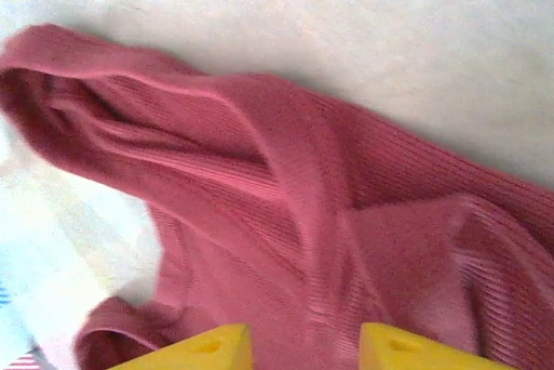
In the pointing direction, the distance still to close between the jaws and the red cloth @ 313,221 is 4.2 cm.
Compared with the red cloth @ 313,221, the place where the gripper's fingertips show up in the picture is lower.
